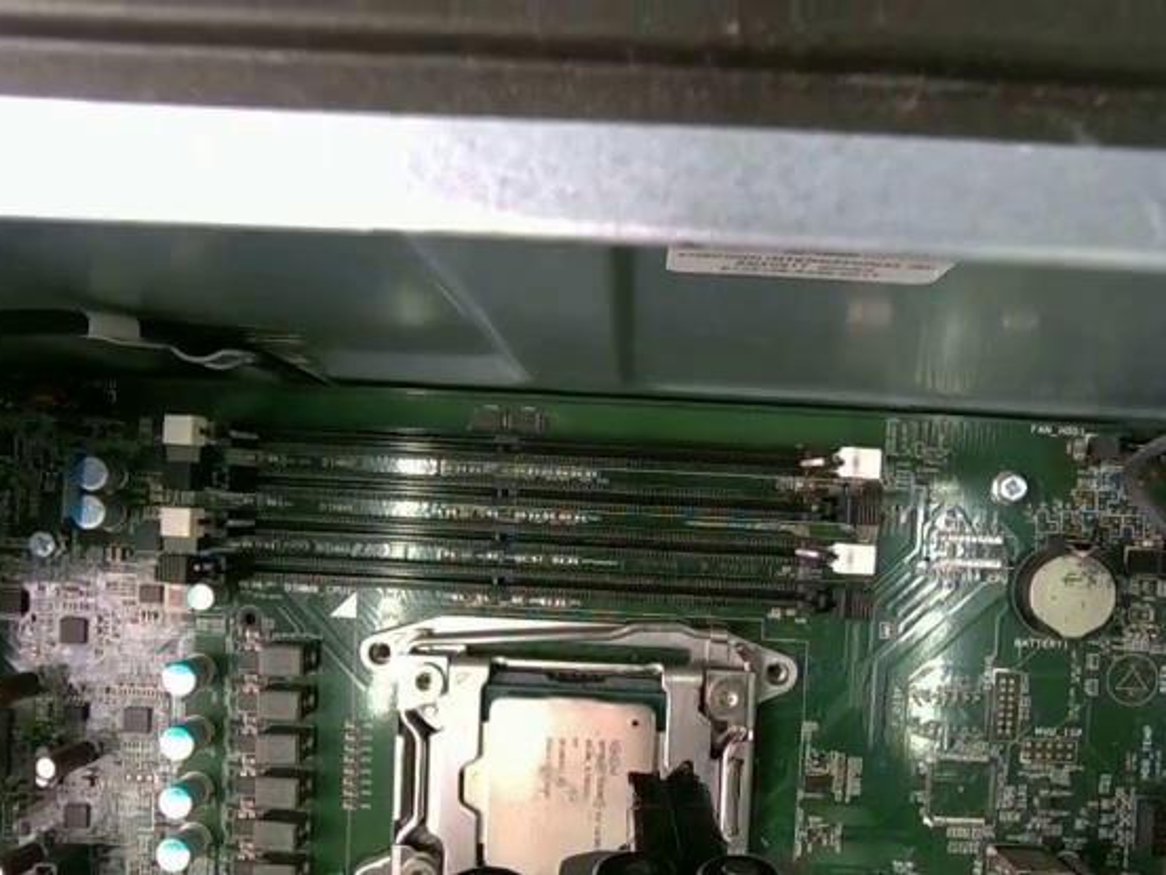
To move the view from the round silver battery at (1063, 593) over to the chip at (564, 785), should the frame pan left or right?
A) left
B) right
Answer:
A) left
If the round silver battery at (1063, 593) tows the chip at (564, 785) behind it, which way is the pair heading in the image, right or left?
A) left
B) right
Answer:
B) right
